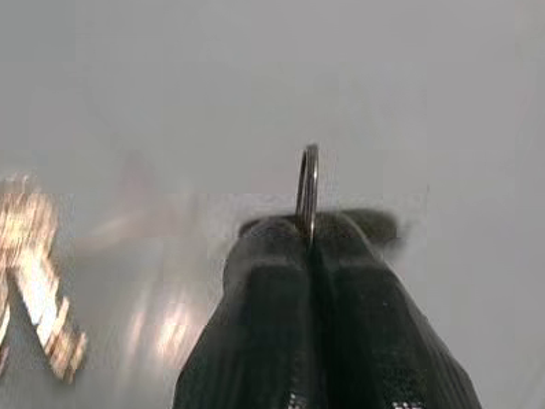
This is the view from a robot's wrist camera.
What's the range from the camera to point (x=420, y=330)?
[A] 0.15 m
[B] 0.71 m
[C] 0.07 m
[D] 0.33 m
C
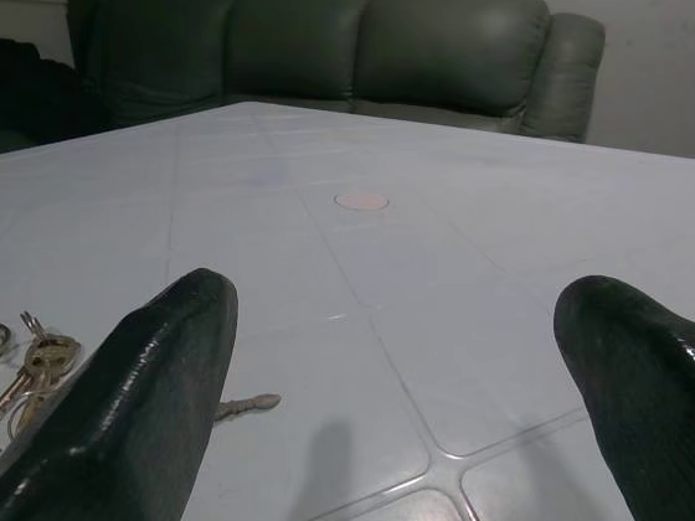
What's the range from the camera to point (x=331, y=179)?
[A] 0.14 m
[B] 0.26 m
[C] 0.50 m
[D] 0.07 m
C
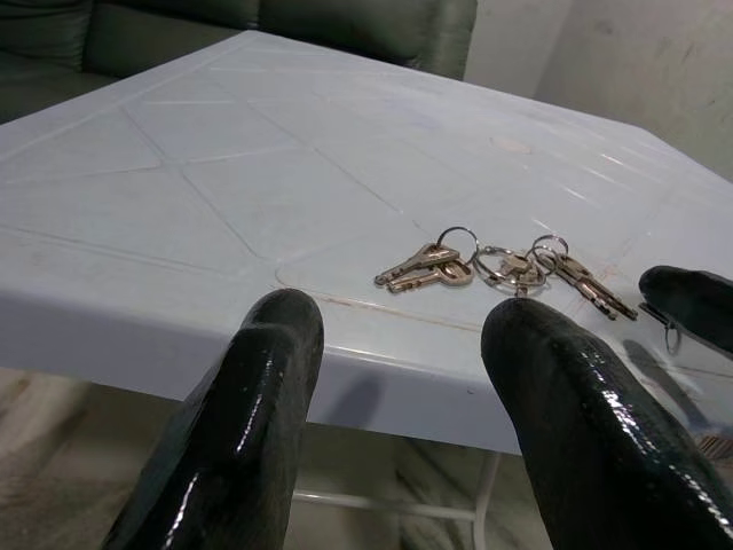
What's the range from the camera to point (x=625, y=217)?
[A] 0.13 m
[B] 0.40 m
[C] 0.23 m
B
